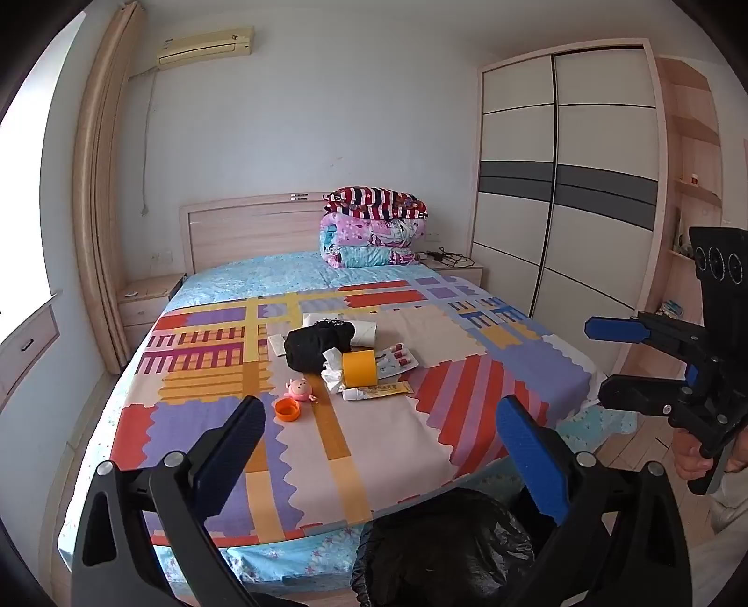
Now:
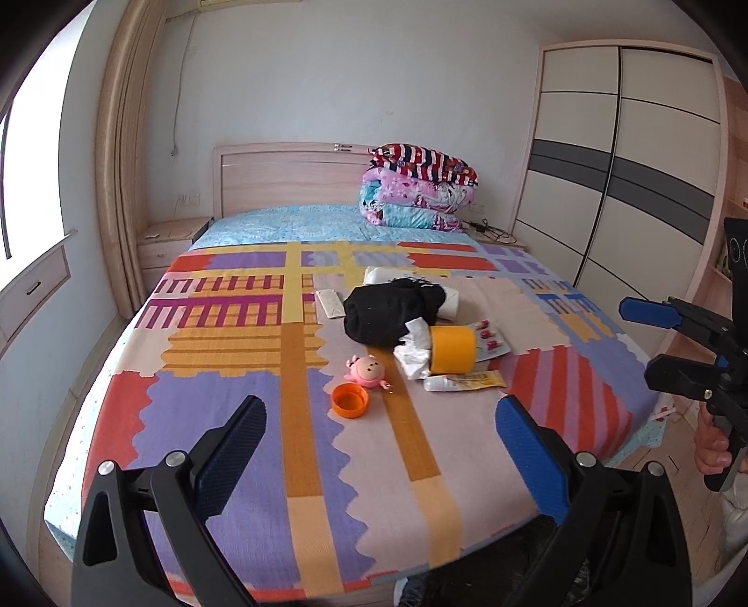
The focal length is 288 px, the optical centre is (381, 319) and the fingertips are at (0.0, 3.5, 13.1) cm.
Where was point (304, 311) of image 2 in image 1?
[259, 353]
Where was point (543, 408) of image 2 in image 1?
[446, 407]
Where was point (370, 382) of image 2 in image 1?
[301, 396]
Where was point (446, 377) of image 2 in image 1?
[358, 389]
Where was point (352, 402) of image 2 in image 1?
[289, 410]
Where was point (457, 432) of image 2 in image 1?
[367, 427]
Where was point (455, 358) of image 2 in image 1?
[359, 375]
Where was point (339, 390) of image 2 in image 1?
[280, 403]
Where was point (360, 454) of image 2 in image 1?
[294, 444]
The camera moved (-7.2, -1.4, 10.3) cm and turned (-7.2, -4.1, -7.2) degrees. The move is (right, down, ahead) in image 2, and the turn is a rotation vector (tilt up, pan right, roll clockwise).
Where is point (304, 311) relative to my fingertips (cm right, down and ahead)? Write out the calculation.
Same point in image 1: (259, 353)
Lens distortion: too large to triangulate
Depth by eye ~ 33.2 cm
Right of the camera ~ -9.2 cm
Down from the camera ~ -1.0 cm
Offset = (right, down, depth) - fingertips = (-9.2, -1.0, 33.2) - (0.0, 3.5, 13.1) = (-9.2, -4.5, 20.1) cm
Between the fingers? no
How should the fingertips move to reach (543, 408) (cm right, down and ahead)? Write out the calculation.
Same point in image 1: (446, 407)
Lens distortion: too large to triangulate
Depth by eye ~ 25.2 cm
Right of the camera ~ 16.7 cm
Down from the camera ~ 9.1 cm
Offset = (right, down, depth) - fingertips = (16.7, 9.1, 25.2) - (0.0, 3.5, 13.1) = (16.7, 5.6, 12.1) cm
Between the fingers? no
